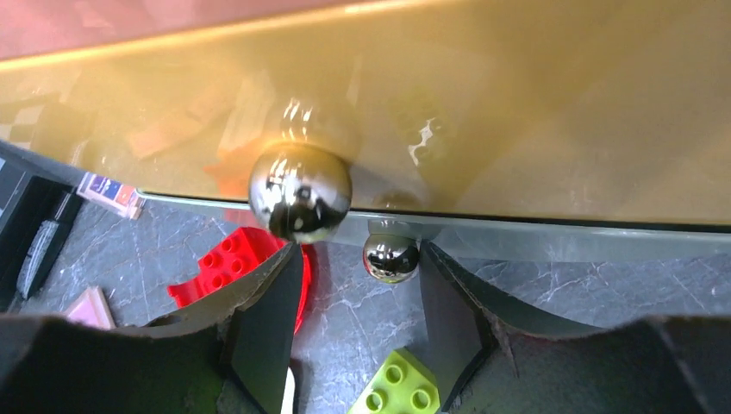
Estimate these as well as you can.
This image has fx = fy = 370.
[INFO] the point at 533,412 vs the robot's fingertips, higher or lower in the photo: lower
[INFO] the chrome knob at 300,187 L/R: left
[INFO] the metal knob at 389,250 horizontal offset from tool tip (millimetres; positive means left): -11
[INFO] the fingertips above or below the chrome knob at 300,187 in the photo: below
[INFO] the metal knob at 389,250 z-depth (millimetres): 133
